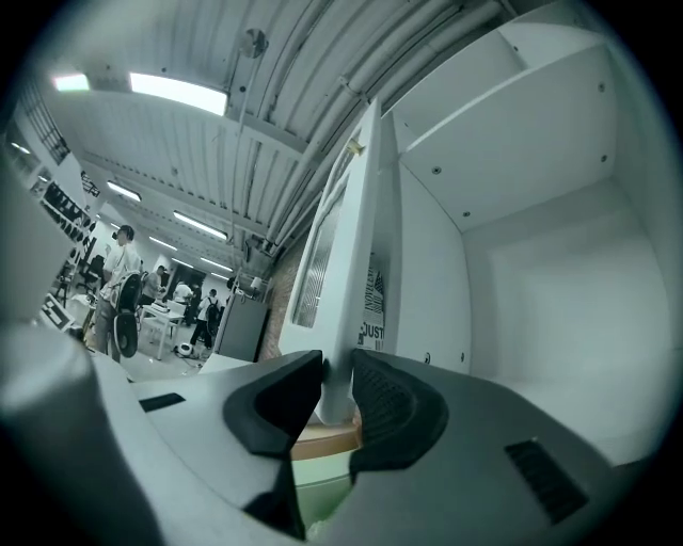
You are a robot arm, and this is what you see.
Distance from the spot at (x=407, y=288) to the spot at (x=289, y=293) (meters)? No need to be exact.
It comes to 1.6 m.
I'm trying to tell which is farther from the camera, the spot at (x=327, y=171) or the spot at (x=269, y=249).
I'd go with the spot at (x=269, y=249).
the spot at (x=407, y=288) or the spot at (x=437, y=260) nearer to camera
The spot at (x=407, y=288) sits closer.
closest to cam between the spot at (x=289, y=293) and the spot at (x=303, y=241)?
The spot at (x=289, y=293).
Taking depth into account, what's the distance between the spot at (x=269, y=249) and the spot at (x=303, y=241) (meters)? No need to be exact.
roughly 1.3 m
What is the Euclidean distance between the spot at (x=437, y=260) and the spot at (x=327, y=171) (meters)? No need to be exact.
1.3 m or so.
